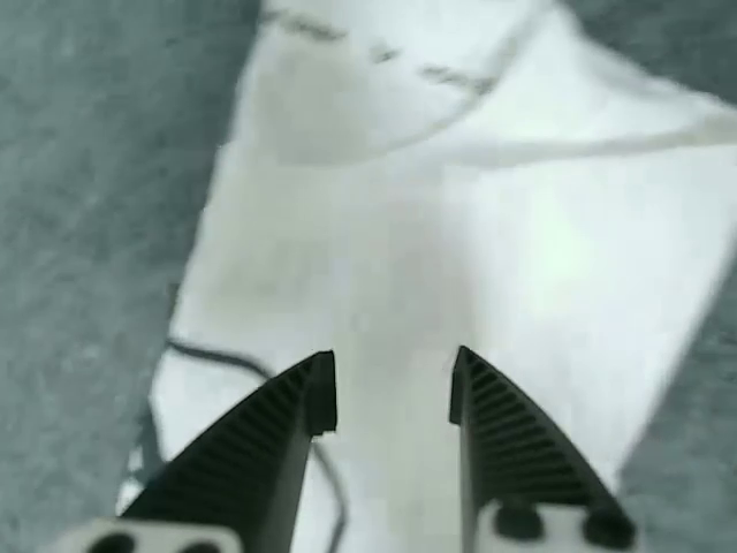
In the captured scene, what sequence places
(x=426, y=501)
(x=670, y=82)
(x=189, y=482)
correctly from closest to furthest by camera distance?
(x=189, y=482)
(x=670, y=82)
(x=426, y=501)

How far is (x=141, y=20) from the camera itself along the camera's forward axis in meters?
0.157

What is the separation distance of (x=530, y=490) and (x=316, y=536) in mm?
110

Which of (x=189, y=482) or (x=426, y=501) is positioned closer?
(x=189, y=482)

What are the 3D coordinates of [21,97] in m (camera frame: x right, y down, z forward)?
(-0.110, -0.058, 0.166)

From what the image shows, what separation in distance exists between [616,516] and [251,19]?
150 millimetres

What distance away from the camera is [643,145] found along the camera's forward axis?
140mm

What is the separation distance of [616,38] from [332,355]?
0.111 metres

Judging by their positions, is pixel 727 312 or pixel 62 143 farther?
pixel 62 143

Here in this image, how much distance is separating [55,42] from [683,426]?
0.220 m

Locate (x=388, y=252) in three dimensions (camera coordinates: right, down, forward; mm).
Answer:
(7, -7, 155)

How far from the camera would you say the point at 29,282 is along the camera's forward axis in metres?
0.175

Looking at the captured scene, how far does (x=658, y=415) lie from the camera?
5.84 inches

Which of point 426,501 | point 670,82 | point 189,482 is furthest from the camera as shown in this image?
point 426,501

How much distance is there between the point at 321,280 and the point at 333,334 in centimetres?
1.7

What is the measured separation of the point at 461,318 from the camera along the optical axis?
154 mm

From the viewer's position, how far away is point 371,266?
15.6 centimetres

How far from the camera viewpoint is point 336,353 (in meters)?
0.161

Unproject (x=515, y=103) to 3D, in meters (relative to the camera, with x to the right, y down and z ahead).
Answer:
(0.041, -0.048, 0.143)

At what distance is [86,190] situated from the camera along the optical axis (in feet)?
0.548

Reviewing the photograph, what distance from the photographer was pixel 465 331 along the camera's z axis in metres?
0.154
